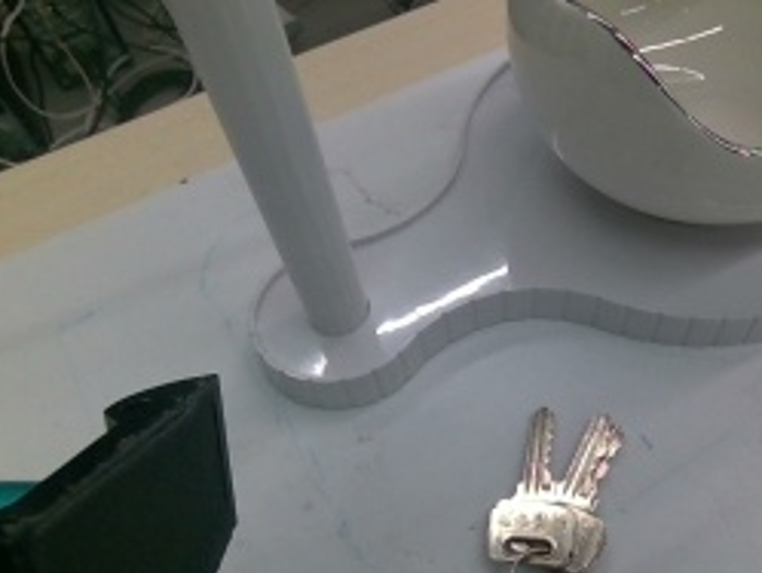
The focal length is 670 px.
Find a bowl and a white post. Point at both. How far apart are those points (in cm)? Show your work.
Bowl: pixel (726, 108), depth ≈ 25.5 cm
White post: pixel (231, 35), depth ≈ 13.1 cm
Offset in the image plane ≈ 14.8 cm
Depth offset = 25.5 - 13.1 = 12.4 cm
Distance = √(offset in the image plane² + depth offset²) = √(14.8² + 12.4²) = 19.3 cm
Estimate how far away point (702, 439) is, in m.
0.205
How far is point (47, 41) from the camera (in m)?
1.305
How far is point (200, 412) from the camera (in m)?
0.080
